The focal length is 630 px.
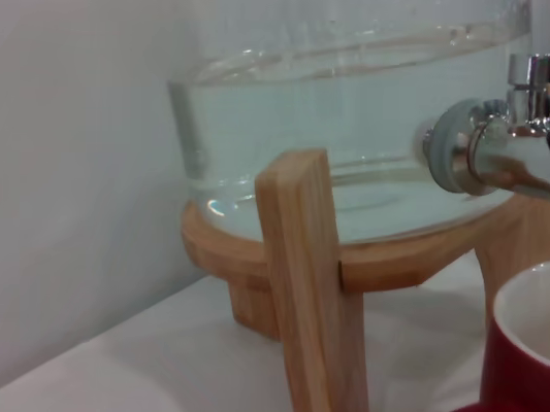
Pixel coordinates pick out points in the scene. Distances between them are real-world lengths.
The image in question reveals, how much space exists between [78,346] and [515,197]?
27.5 cm

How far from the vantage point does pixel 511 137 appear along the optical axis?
19.7 cm

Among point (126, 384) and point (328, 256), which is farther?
point (126, 384)

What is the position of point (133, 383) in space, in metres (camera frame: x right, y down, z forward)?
(-0.077, 0.097, 0.346)

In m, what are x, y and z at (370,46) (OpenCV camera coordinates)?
(0.031, -0.052, 0.206)

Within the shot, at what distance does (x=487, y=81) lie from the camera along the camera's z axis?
21.4 centimetres

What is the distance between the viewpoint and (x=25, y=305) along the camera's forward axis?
1.226ft

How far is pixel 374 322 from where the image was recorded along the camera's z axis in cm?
36.7

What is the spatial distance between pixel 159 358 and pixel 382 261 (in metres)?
0.196

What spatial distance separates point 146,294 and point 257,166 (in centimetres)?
23.8

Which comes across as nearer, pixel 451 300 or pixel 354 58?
pixel 354 58

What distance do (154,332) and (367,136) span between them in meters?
0.232

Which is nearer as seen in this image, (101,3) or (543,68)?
(543,68)

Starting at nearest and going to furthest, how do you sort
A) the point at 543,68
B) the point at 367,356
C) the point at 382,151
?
the point at 543,68 < the point at 382,151 < the point at 367,356

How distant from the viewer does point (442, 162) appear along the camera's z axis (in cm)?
21.1

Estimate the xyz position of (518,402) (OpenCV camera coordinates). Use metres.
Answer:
(0.068, 0.055, 0.178)

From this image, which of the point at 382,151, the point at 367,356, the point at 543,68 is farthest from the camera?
the point at 367,356

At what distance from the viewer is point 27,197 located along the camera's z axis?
0.363 m

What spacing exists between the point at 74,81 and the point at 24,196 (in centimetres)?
7.3

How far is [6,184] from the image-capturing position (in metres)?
0.353

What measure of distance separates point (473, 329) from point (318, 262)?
18.5 centimetres

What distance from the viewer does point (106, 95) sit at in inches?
15.24

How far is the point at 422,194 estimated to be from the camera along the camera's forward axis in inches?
8.76
